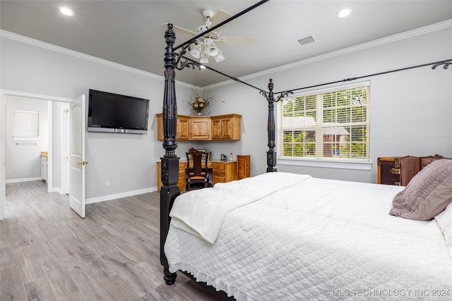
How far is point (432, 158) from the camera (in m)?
2.758
